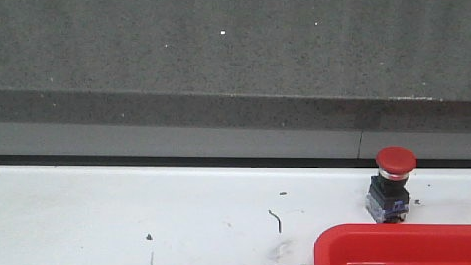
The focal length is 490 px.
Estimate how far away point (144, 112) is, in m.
0.52
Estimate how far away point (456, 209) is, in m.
0.52
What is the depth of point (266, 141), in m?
0.56
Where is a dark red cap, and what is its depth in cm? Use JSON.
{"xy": [396, 160], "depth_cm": 46.1}
